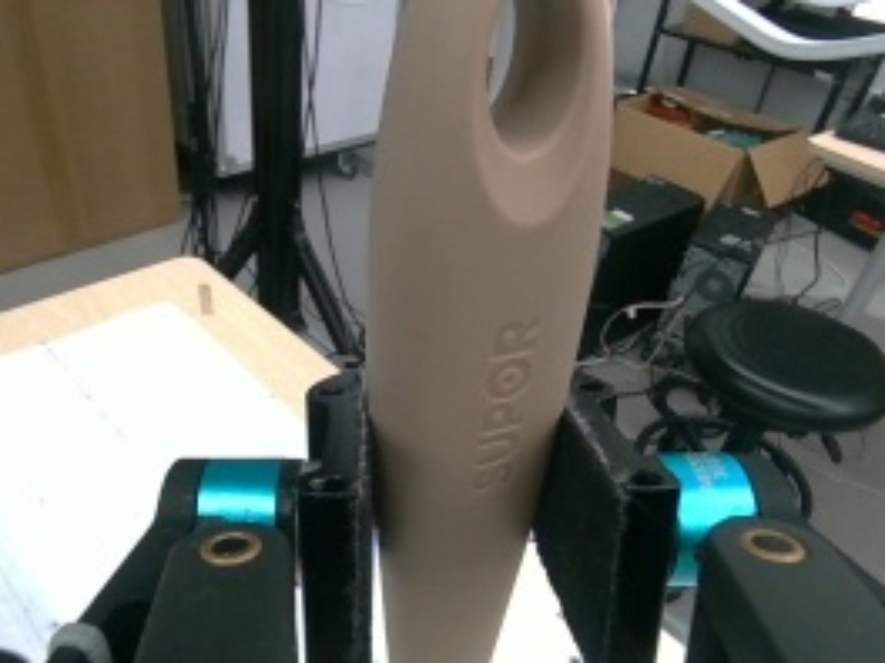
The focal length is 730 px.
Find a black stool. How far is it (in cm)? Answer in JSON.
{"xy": [792, 359], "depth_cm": 111.5}
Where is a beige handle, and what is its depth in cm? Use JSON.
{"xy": [481, 336], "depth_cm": 7.9}
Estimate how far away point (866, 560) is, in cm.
135.8
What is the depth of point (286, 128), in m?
1.474
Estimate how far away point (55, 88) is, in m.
1.762
